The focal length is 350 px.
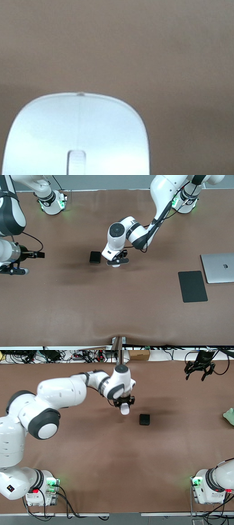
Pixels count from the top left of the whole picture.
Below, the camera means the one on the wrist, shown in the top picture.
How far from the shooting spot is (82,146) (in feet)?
0.43

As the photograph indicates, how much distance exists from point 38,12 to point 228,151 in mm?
162

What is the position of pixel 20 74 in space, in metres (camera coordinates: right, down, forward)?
(-0.064, -0.008, 0.228)

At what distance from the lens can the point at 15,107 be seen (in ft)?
0.76

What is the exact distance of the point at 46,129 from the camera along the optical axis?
13.0 centimetres

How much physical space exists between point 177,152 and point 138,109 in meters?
0.04

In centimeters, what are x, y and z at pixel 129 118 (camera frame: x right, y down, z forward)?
(0.5, 1.2, 13.3)

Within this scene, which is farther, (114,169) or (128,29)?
(128,29)

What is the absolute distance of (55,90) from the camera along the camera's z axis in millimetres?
231

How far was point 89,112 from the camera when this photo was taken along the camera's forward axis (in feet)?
0.43

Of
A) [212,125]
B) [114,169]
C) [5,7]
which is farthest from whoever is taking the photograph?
[212,125]

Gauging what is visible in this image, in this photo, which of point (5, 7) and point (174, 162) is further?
point (174, 162)

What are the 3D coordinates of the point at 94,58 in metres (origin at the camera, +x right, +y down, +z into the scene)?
(-0.015, -0.019, 0.231)

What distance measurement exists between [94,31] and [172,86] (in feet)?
0.21

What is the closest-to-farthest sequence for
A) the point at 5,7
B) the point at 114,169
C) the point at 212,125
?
the point at 114,169 < the point at 5,7 < the point at 212,125

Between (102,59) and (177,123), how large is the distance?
6.8cm

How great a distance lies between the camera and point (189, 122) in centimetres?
24.3

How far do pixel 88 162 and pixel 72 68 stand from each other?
0.361ft

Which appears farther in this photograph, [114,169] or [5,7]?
[5,7]

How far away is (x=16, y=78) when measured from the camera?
22.8 centimetres

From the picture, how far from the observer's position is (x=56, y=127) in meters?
0.13

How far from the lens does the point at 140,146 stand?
133mm

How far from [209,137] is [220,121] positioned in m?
0.01
